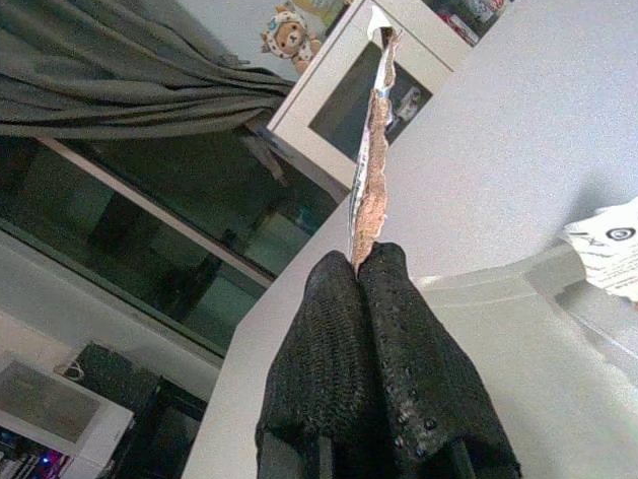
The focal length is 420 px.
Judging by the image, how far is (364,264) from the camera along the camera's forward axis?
8.8 centimetres

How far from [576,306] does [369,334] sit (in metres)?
0.15

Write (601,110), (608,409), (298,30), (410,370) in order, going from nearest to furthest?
(410,370) < (608,409) < (601,110) < (298,30)

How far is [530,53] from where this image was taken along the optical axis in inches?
14.81

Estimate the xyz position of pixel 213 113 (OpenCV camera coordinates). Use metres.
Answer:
(-0.327, -0.391, 1.264)

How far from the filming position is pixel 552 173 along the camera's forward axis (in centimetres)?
24.8

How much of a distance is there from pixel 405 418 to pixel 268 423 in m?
0.02

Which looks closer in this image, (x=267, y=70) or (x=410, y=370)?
(x=410, y=370)

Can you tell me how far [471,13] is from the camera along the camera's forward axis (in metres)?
0.89

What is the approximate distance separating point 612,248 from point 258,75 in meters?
1.21

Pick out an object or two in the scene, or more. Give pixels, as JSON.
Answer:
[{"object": "strip", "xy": [373, 148]}]

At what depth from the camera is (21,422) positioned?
1.10m

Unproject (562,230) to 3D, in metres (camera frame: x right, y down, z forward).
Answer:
(0.125, -0.004, 0.208)

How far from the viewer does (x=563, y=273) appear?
0.19 meters

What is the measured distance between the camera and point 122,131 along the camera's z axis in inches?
49.33

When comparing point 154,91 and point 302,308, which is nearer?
point 302,308

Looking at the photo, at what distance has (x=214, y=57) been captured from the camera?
47.31 inches

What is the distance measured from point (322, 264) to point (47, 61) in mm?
1424
